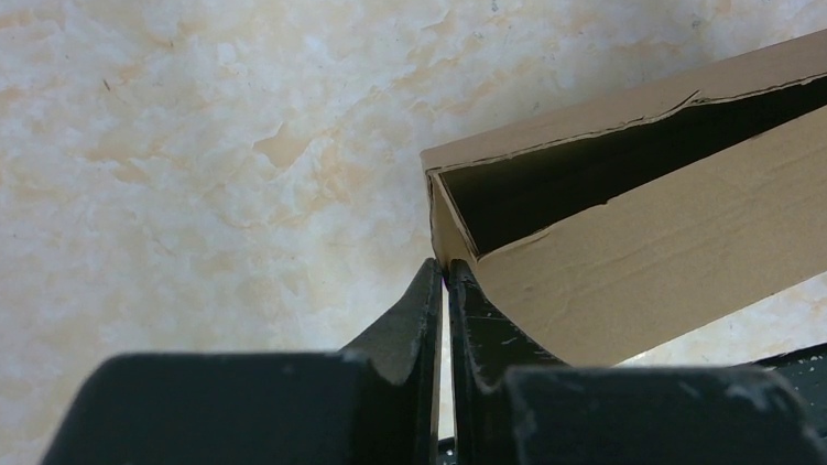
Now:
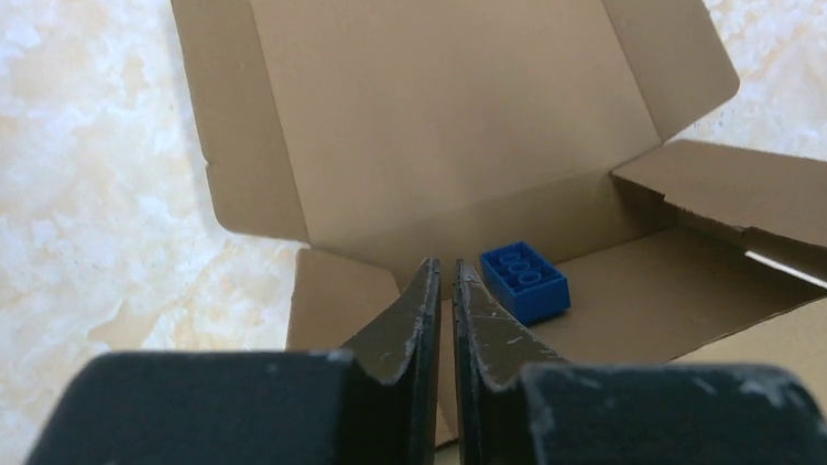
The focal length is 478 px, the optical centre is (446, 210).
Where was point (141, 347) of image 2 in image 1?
[294, 164]
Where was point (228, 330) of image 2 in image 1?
[365, 162]
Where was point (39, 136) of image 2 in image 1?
out of view
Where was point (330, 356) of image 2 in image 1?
on the gripper
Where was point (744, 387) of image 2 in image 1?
on the gripper
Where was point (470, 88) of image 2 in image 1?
out of view
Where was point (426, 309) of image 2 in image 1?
on the gripper
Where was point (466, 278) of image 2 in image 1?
on the gripper
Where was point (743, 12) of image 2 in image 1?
out of view
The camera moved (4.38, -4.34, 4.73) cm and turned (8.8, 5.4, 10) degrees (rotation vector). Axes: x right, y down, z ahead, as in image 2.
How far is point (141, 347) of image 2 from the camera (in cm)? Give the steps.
In image 1: (294, 164)
Lens distortion: small
With the camera's turn undone = (294, 164) rotated by (-8.8, -5.4, -10) degrees = (243, 269)
Disparity in x = 243 − 141 = 102 px
Pixels from centre = 243 − 446 = -203 px
Depth = (focal length × move right − pixels from centre × move ahead) ÷ disparity = (478 × 4.38 − (-203) × 4.73) ÷ 102 = (2093.64 − (-960.19)) ÷ 102 = 3053.83 ÷ 102 = 29.9 cm
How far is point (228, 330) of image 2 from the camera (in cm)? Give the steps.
In image 1: (365, 162)
Lens distortion: small
With the camera's turn undone = (365, 162) rotated by (-8.8, -5.4, -10) degrees = (317, 254)
Disparity in x = 317 − 228 = 89 px
Pixels from centre = 317 − 446 = -129 px
Depth = (focal length × move right − pixels from centre × move ahead) ÷ disparity = (478 × 4.38 − (-129) × 4.73) ÷ 89 = (2093.64 − (-610.17)) ÷ 89 = 2703.81 ÷ 89 = 30.4 cm
